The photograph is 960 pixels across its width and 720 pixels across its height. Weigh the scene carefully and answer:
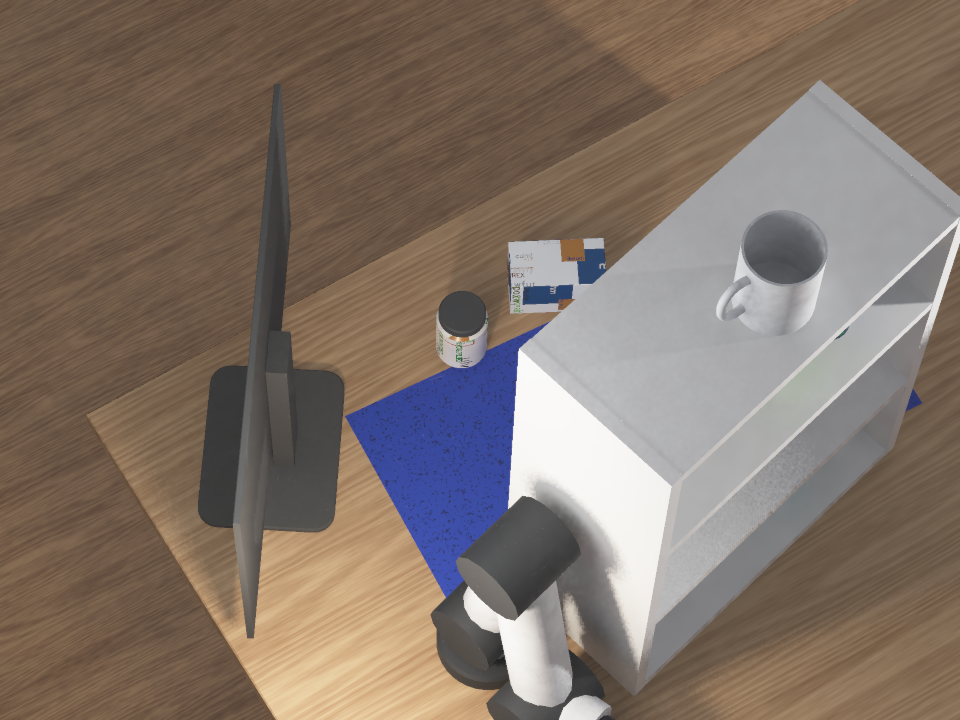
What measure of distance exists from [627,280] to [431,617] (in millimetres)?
598

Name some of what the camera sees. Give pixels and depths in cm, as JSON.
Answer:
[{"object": "jar", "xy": [461, 329], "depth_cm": 402.3}, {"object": "box", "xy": [552, 272], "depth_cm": 409.2}]

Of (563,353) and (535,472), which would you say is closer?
(563,353)

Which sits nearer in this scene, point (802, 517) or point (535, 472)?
point (535, 472)

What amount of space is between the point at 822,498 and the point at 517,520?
560 millimetres

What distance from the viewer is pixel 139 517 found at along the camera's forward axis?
198.19 inches

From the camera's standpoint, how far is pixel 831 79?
4310 millimetres

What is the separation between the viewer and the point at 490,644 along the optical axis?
3807mm

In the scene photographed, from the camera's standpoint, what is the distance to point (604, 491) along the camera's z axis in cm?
351.8

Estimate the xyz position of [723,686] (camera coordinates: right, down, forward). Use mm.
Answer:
(295, 396, 3931)

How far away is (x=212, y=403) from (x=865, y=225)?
969mm

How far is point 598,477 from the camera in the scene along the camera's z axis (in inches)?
137.91

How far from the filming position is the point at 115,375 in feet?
16.865

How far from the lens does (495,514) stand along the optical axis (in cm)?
402.5

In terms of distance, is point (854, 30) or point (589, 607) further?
point (854, 30)

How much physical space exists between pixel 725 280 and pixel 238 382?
850mm

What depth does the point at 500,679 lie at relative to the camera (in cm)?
389.5

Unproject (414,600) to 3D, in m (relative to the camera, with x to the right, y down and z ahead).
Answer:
(-0.080, 0.295, 3.973)
